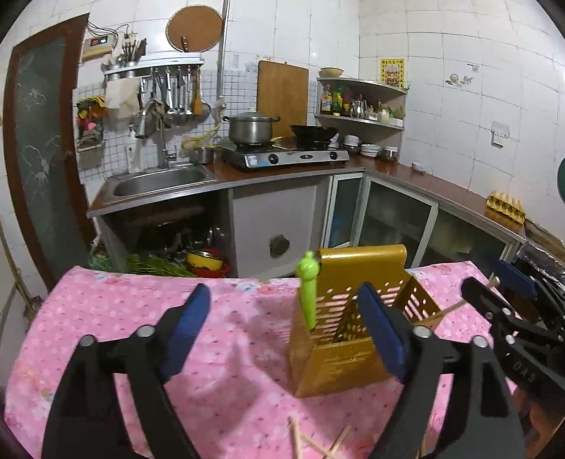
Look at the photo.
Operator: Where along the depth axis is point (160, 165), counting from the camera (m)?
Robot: 1.171 m
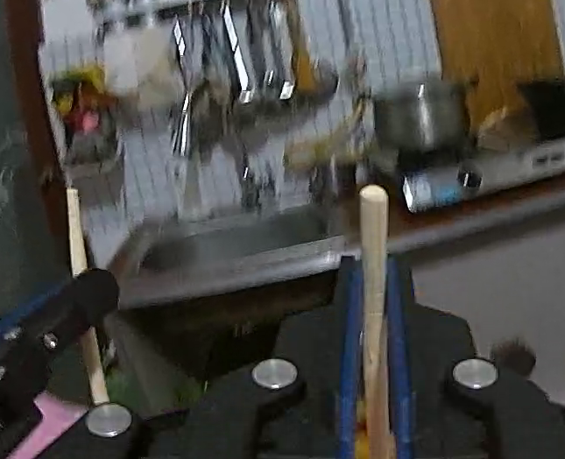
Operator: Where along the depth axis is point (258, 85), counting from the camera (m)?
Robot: 1.434 m
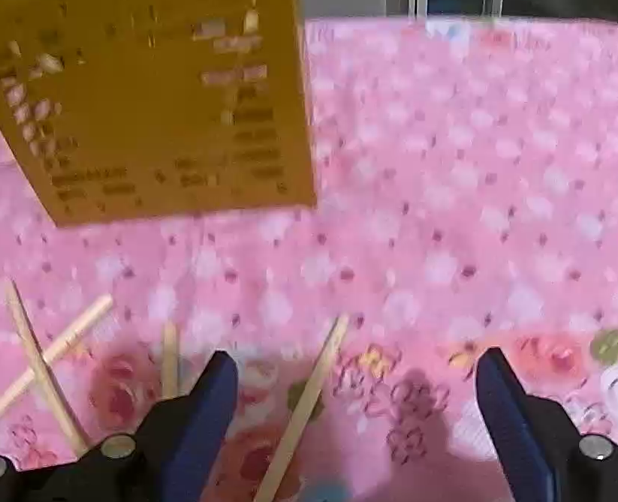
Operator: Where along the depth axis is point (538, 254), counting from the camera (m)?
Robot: 0.189 m
